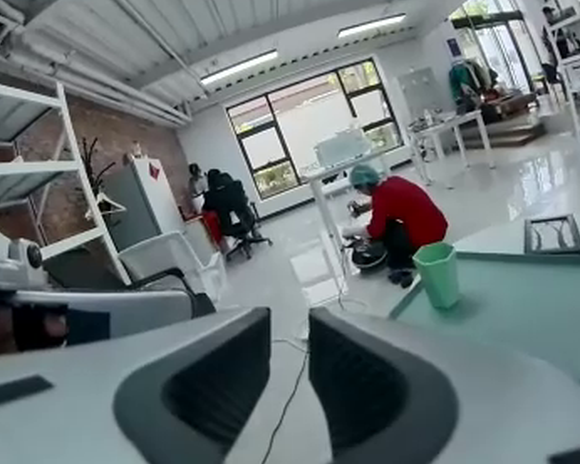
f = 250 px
Between the spot at pixel [451, 103] and the cup at pixel [436, 275], the more distant from the lens is the spot at pixel [451, 103].
Looking through the camera, the spot at pixel [471, 141] is about 12.5 ft away.
Ranking the spot at pixel [435, 228] and the spot at pixel [398, 15] by depth, the farther comes out as the spot at pixel [398, 15].
The spot at pixel [483, 203] appears at a camera distance of 6.6 ft.
